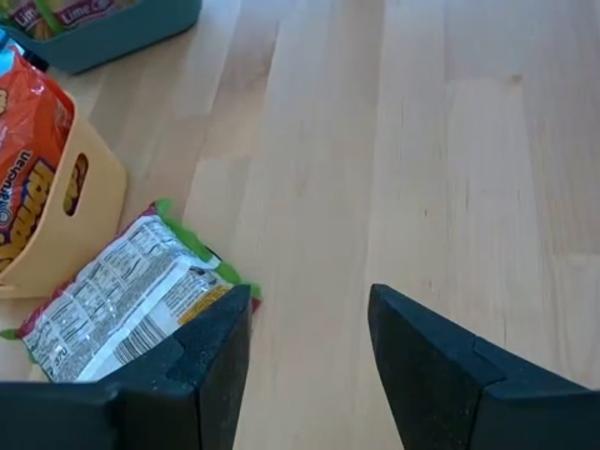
What is the true 3D distance from the surface at (360, 169) to the surface at (14, 196)? Answer: 217mm.
Which object has the greater depth, the surface at (549, 98) or the surface at (14, 196)? Answer: The surface at (549, 98).
How far does the camera sit from the surface at (559, 69)? Answer: 277mm.
Can you measure the surface at (220, 134) to the surface at (559, 69)? Answer: 243mm.
How far into the scene is the surface at (220, 134), counting from the camera? Answer: 331mm.
If I'm looking through this camera, how far away is the surface at (115, 226)? Answer: 308mm.
Estimate the true distance between the surface at (413, 314) and the surface at (115, 226). Answer: 278mm.
